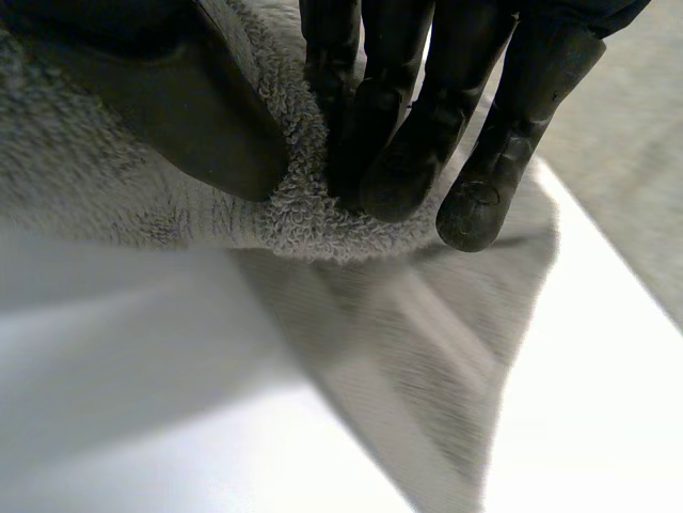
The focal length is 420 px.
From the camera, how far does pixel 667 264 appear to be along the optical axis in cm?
56.1

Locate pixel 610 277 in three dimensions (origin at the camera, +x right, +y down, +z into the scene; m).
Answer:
(0.333, 0.030, 0.508)

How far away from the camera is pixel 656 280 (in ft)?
1.868

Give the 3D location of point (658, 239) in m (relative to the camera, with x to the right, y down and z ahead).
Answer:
(0.436, -0.018, 0.566)

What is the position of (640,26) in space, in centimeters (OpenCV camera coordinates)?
(41.0, -30.7, 56.4)

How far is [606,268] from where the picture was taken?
0.516 metres

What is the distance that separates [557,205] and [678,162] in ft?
0.541

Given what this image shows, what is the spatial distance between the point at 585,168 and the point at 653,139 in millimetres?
87

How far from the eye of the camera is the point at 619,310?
467 millimetres

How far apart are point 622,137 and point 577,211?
118mm

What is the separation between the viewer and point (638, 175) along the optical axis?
576 mm

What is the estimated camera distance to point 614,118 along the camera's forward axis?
0.592 m

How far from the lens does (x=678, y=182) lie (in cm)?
54.7

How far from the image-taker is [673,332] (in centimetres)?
52.4

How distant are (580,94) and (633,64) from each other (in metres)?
0.070

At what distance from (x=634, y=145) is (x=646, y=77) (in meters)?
0.090

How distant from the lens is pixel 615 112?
1.937ft
